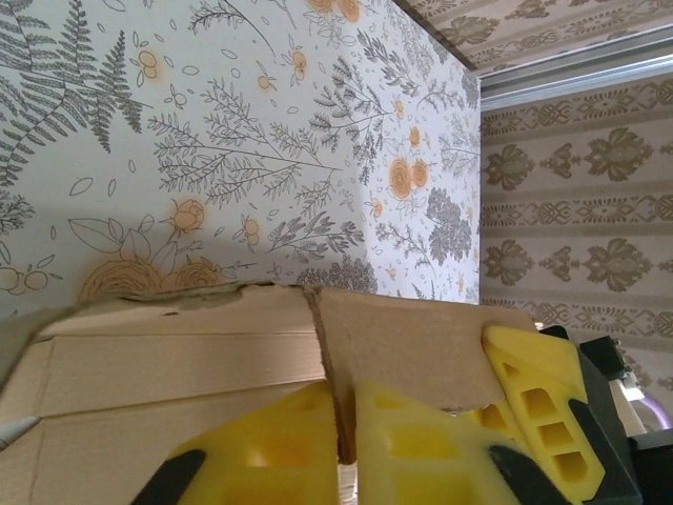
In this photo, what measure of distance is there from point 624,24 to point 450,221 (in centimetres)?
29.5

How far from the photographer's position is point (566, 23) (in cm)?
46.1

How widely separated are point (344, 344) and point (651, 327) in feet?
1.797

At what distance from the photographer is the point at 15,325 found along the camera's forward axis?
0.557ft

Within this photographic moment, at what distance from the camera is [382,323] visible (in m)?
0.117

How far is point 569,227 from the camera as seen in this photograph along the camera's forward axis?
1.815 feet

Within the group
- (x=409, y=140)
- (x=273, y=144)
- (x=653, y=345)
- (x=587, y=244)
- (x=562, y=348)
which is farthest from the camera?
(x=587, y=244)

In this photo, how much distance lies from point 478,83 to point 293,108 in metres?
0.378

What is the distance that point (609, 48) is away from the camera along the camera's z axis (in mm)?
500

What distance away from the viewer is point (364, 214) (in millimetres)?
363

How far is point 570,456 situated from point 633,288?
46.2cm

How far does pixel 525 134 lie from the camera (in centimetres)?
59.4

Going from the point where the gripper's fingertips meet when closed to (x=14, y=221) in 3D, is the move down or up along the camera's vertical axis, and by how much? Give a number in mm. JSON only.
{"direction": "up", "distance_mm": 48}

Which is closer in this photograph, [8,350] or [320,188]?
[8,350]

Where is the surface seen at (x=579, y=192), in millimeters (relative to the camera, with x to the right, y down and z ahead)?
(322, -82, 546)

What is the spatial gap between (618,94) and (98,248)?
2.001 feet

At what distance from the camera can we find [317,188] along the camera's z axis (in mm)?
316

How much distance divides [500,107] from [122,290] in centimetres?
58.8

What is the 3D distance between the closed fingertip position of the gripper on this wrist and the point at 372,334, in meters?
0.023

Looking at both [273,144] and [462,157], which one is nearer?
[273,144]

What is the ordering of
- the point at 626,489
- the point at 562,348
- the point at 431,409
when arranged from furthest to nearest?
the point at 562,348, the point at 626,489, the point at 431,409

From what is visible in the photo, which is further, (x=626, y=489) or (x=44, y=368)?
(x=44, y=368)

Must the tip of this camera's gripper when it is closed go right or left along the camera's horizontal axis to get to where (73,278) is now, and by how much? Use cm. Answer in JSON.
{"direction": "left", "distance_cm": 12.5}

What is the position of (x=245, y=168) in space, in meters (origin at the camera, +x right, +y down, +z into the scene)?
(-0.061, -0.054, 0.263)

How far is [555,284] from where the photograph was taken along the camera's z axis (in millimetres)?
562

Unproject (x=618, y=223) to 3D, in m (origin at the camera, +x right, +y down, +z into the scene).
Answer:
(0.355, -0.038, 0.517)

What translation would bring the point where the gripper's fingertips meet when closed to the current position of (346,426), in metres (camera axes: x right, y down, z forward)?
(0.000, 0.002, -0.009)
